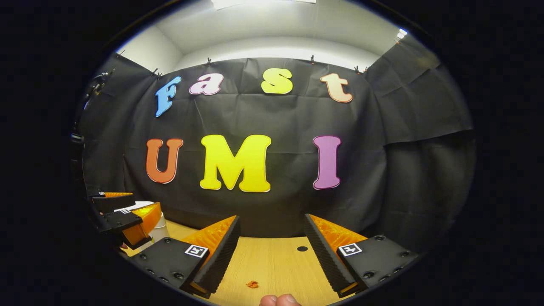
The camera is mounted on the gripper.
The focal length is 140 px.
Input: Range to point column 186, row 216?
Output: 57.5 cm
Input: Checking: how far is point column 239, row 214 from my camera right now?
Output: 60.1 cm
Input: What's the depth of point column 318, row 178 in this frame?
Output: 60.2 cm
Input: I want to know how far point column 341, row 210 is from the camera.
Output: 59.6 cm
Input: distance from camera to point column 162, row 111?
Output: 61.4 cm
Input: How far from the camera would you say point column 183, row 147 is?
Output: 60.1 cm
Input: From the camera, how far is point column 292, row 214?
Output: 61.1 cm
